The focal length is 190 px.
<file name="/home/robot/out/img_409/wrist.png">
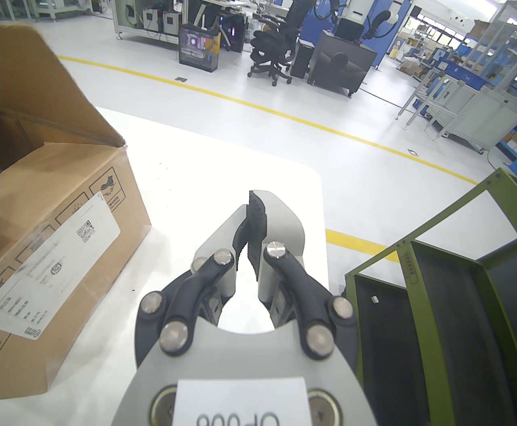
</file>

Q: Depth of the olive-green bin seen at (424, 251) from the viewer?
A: 63 cm
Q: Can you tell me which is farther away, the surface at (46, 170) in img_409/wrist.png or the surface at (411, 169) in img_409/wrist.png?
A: The surface at (411, 169) in img_409/wrist.png
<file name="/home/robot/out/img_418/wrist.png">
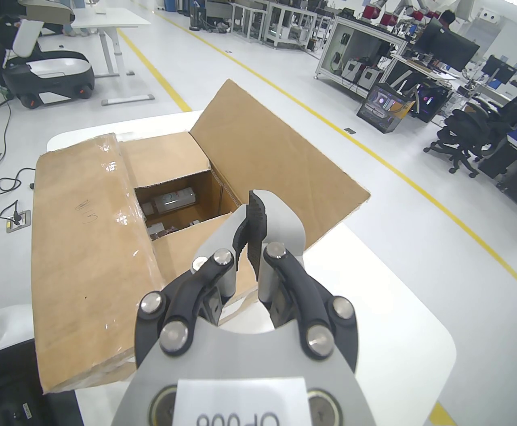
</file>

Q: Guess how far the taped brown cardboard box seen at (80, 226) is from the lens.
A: 22 cm
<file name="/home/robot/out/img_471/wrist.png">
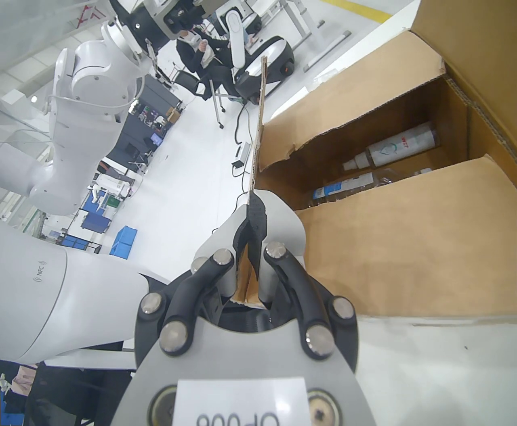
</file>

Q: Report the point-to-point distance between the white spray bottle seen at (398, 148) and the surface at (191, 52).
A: 252 cm
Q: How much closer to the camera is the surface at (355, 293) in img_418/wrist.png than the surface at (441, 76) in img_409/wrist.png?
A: 175 cm
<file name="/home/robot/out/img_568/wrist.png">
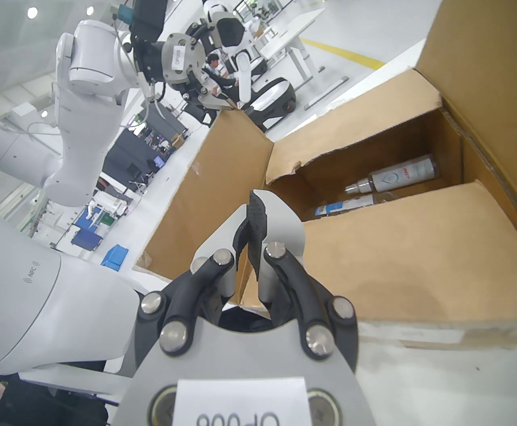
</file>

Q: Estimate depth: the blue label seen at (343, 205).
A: 30 cm
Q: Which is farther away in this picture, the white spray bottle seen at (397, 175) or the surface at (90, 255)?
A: The surface at (90, 255)
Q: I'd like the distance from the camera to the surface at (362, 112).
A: 24 cm
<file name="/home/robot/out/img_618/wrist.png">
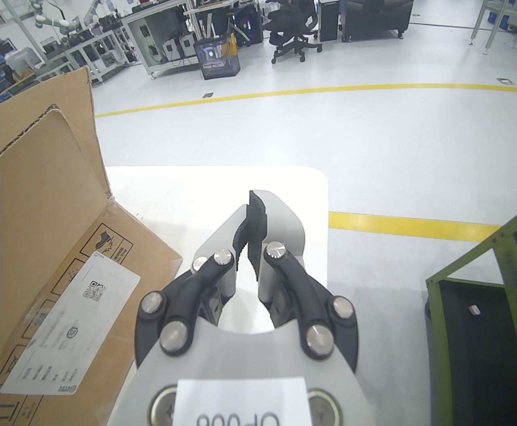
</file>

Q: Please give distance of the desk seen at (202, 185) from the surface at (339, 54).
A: 291 cm
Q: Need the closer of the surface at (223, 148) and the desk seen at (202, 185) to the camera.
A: The desk seen at (202, 185)
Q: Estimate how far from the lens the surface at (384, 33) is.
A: 253 cm
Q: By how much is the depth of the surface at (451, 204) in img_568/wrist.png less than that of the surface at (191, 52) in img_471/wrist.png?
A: 189 cm
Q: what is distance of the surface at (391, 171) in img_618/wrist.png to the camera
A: 108 cm
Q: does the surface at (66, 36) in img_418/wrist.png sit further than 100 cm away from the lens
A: Yes
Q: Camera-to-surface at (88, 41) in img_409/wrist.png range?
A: 246 cm
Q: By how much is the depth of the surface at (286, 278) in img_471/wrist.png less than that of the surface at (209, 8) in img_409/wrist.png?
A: 223 cm
